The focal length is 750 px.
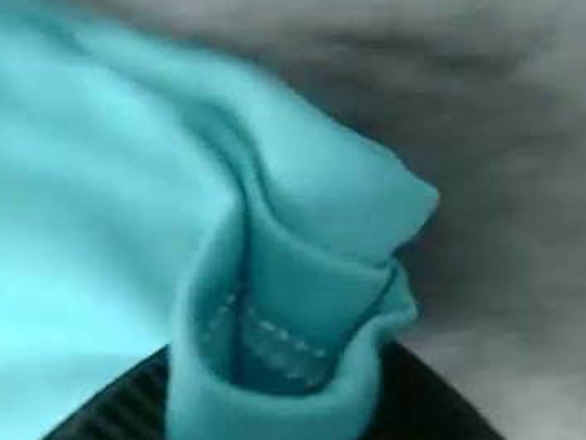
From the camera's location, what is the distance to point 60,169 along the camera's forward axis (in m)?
0.14

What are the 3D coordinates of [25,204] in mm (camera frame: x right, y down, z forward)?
(-51, -3, 145)

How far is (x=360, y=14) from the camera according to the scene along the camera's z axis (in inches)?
4.77

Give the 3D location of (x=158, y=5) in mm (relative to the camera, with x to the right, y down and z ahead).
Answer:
(-24, -38, 136)

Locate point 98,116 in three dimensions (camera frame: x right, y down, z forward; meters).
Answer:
(-0.035, -0.018, 0.135)

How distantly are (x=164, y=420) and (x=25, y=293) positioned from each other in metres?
0.06

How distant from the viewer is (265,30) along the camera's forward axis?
5.09 inches

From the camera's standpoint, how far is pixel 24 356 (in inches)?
6.16

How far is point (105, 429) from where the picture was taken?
0.334 ft

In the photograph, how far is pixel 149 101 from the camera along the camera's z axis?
0.423 ft

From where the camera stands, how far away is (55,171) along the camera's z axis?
0.14 m

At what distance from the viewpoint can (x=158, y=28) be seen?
13.6cm

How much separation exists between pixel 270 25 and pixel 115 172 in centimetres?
3.9

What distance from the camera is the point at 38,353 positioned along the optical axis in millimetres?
155
